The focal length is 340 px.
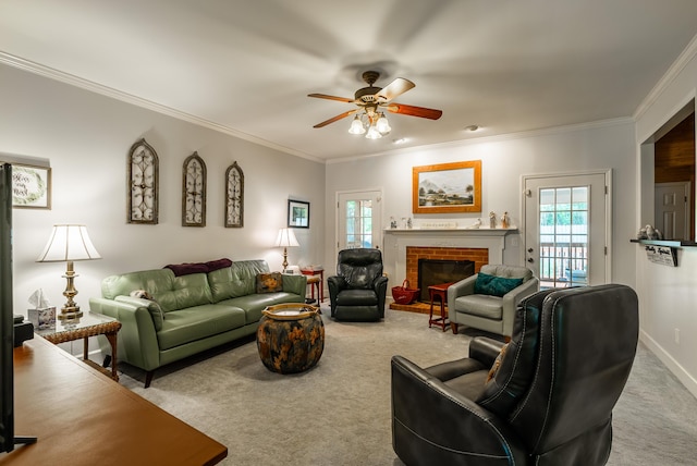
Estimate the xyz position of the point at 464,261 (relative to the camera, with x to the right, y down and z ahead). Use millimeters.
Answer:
(1782, 443, 5273)

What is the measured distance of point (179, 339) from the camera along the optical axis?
9.62ft

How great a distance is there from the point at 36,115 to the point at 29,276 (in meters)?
1.35

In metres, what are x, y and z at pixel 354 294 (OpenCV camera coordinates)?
(0.08, 0.83, 4.61)

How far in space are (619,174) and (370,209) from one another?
138 inches

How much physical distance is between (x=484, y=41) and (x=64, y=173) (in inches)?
145

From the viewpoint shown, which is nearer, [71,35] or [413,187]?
[71,35]

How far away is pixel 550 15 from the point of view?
7.30 ft

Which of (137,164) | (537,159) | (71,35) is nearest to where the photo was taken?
(71,35)

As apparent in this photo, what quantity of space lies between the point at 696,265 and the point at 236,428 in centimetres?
350

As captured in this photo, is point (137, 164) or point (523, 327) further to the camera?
point (137, 164)

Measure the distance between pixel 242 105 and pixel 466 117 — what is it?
263cm

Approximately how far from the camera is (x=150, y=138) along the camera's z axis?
3.75m

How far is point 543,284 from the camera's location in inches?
185

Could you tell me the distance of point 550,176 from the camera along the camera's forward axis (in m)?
4.66

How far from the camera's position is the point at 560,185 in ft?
15.1

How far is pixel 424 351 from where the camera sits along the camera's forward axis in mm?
3551

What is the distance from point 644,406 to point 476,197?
3.25 metres

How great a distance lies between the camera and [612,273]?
4.29m

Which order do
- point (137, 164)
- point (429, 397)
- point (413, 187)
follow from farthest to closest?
point (413, 187), point (137, 164), point (429, 397)

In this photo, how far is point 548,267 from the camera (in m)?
4.66

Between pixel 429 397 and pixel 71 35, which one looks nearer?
pixel 429 397

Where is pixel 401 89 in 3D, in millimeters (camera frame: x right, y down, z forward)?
(405, -1099, 2635)
